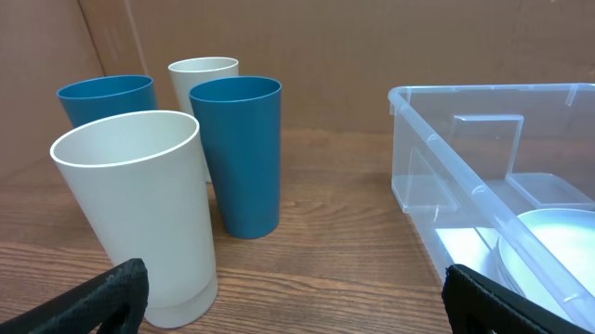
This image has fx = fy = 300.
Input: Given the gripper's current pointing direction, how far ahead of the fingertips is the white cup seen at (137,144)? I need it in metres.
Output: 0.155 metres
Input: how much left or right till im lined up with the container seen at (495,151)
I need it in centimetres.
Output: 27.0 centimetres right
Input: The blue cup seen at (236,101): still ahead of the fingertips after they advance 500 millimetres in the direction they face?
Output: Nope
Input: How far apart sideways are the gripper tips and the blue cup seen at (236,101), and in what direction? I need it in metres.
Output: 0.052 metres left
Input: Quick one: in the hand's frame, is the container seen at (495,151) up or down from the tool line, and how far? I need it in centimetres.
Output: 8.9 centimetres down
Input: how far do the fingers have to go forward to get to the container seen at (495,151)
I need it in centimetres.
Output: 31.1 centimetres
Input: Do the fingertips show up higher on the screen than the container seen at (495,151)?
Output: Nope
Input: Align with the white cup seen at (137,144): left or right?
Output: Left
